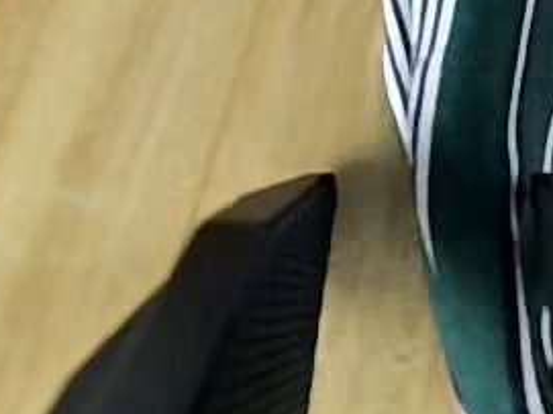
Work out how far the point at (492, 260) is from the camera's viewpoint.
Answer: 10.2cm
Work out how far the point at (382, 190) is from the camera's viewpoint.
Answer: 10.6cm
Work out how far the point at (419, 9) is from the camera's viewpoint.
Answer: 10.3cm
